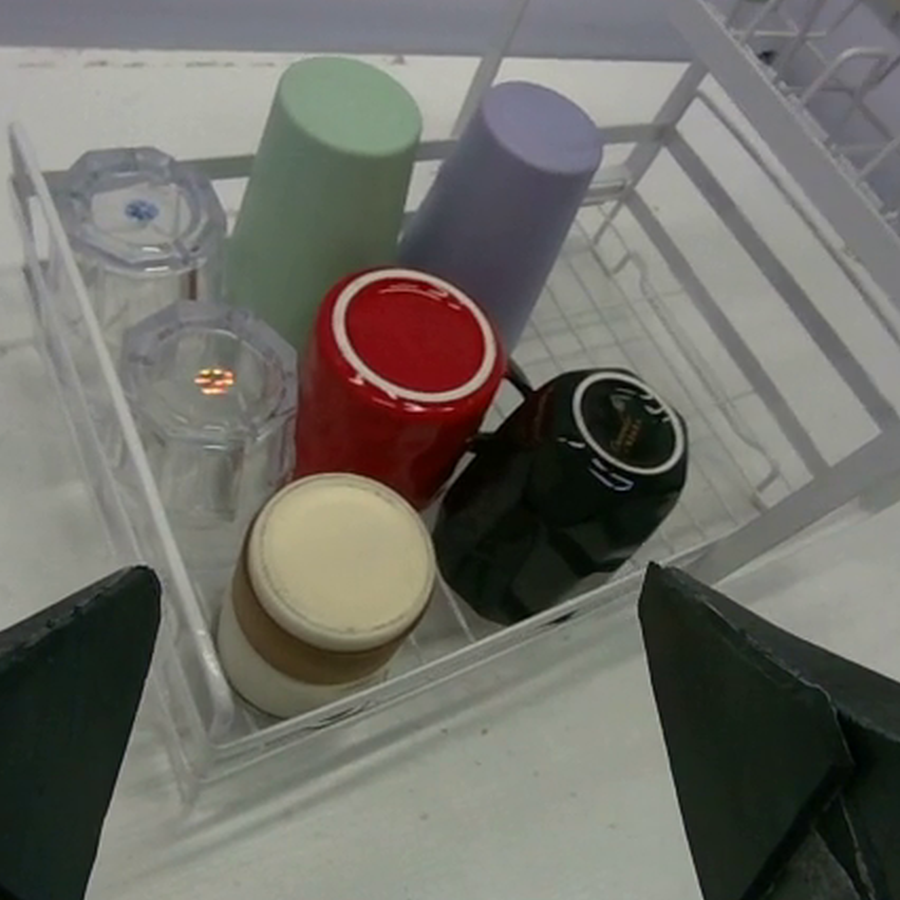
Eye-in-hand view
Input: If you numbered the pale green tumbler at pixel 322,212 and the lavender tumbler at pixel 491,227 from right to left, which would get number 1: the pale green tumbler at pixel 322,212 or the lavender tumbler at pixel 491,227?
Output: The lavender tumbler
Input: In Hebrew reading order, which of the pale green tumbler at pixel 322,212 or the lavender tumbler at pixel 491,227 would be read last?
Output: The pale green tumbler
